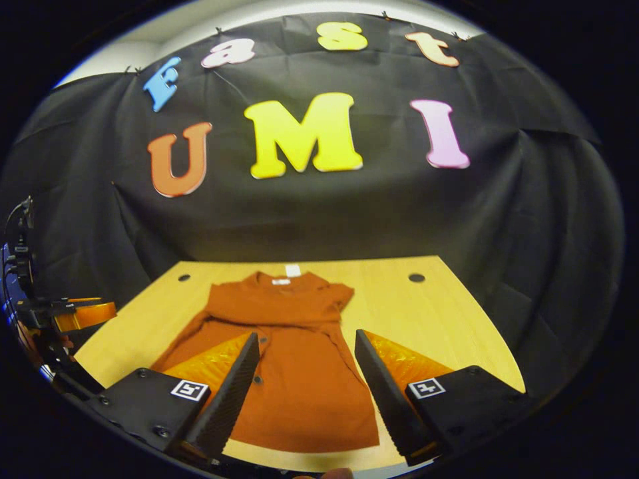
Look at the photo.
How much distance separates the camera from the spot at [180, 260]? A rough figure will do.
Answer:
The camera is separated from the spot at [180, 260] by 86 centimeters.
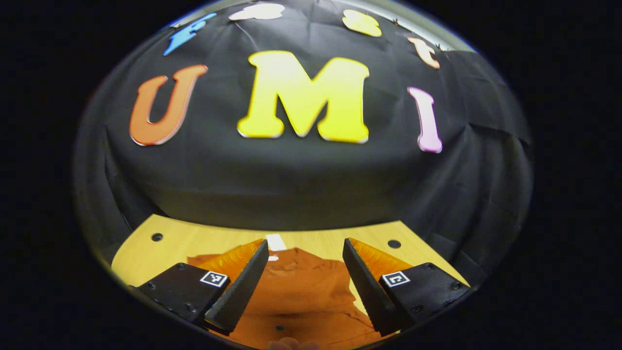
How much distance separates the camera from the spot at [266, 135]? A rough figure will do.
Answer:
The camera is separated from the spot at [266, 135] by 39 centimeters.
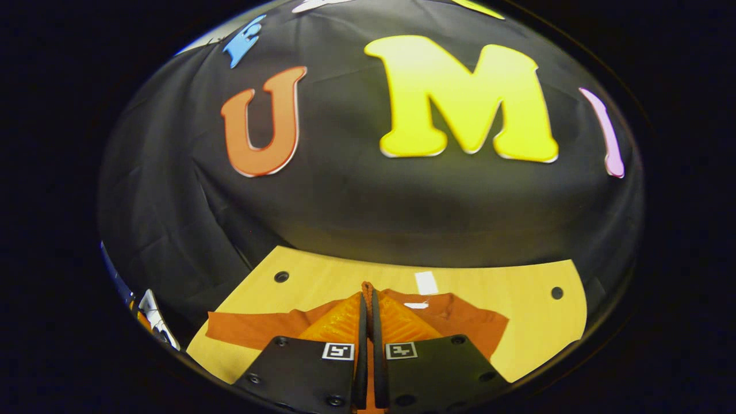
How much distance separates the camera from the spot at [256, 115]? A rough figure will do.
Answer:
The camera is separated from the spot at [256, 115] by 34 centimeters.
